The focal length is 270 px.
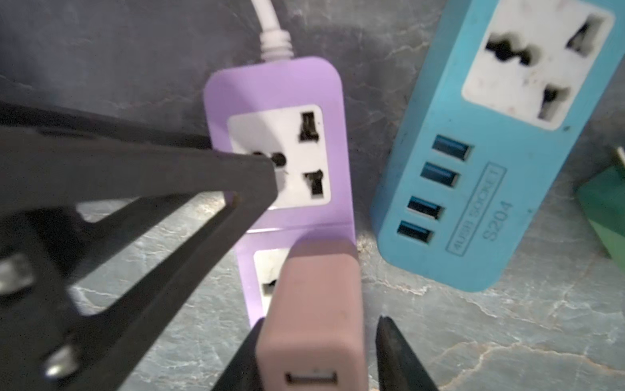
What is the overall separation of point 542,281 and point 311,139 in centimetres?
13.4

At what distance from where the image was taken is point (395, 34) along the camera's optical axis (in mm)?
107

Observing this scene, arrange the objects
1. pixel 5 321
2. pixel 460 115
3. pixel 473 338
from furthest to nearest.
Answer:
pixel 473 338, pixel 460 115, pixel 5 321

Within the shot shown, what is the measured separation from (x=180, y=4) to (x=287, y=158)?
82mm

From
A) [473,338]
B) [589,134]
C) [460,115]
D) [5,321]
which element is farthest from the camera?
[473,338]

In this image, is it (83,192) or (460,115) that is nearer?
(83,192)

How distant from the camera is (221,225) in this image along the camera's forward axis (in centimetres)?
8.6

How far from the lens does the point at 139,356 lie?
2.90 inches

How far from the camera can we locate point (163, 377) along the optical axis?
0.592ft

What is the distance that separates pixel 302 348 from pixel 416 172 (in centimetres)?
6.3

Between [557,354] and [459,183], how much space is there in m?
0.126

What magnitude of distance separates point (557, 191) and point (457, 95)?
7.8cm

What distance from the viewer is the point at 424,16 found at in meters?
0.104

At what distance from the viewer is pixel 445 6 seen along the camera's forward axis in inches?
3.97

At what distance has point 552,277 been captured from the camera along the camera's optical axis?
0.428 feet

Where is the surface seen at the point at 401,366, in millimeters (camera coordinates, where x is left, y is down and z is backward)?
(-23, 41, -70)

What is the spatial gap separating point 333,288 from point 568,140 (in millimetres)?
88

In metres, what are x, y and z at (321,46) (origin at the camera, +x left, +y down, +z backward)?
(-0.004, -0.059, -0.112)

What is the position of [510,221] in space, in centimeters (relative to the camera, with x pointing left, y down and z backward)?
(-7.1, 0.9, -9.4)

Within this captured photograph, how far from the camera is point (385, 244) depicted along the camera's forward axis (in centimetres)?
10.2

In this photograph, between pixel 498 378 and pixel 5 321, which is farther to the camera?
pixel 498 378

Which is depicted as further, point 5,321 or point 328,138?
point 328,138

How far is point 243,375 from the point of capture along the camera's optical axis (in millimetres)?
72
